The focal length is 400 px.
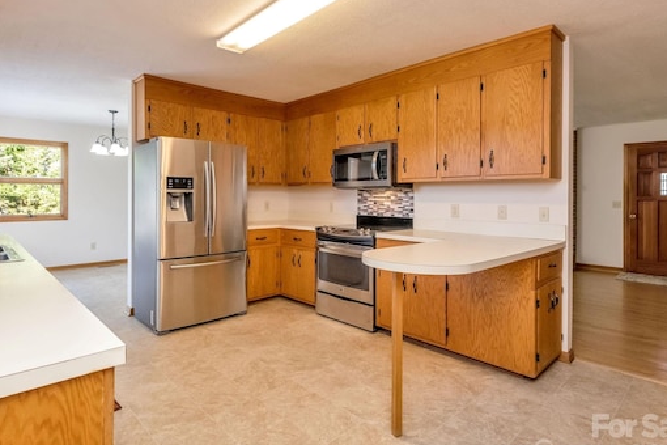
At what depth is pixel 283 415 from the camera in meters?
2.20

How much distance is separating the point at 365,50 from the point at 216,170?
1.68 m

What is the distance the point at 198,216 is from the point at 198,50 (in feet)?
4.59

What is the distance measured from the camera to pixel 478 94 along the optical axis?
303 cm

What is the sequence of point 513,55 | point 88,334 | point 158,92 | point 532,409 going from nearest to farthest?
1. point 88,334
2. point 532,409
3. point 513,55
4. point 158,92

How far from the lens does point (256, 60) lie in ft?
10.6

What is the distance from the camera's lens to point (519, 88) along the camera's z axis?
9.29 ft

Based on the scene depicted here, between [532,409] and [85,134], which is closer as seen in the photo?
[532,409]

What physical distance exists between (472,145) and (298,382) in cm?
212

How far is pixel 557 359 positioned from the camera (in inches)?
119

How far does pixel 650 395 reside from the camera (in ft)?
8.35

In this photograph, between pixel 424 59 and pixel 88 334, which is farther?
pixel 424 59

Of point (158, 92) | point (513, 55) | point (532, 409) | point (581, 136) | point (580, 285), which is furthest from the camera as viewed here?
point (581, 136)

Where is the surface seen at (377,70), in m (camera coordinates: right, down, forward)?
(0.38, -1.36, 3.52)

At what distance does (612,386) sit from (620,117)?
14.7ft

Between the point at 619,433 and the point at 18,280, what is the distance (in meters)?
2.90

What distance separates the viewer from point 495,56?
293 cm

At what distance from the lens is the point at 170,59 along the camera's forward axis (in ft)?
10.3

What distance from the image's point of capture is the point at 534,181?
122 inches

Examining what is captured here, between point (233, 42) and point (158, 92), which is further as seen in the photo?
point (158, 92)

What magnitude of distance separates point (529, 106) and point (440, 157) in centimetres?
73

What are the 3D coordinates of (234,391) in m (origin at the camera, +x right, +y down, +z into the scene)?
(-0.61, 1.04, 2.44)

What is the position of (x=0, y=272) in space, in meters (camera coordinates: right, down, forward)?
(-1.47, 0.22, 1.67)
